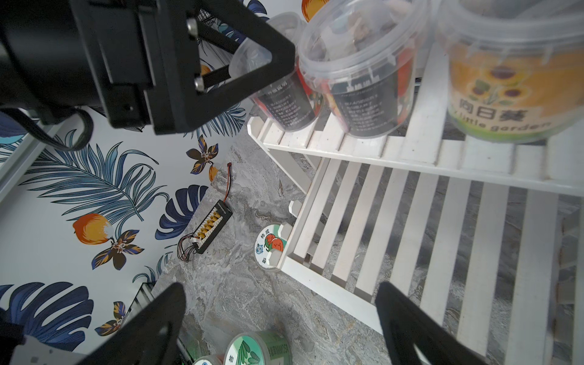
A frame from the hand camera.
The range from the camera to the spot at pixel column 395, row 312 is 8.2 centimeters.
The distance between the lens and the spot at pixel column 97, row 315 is 56.2 centimeters.
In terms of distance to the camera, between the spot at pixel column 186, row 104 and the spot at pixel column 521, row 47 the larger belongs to the spot at pixel column 186, row 104.
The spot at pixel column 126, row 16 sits 9.2 centimeters from the camera.
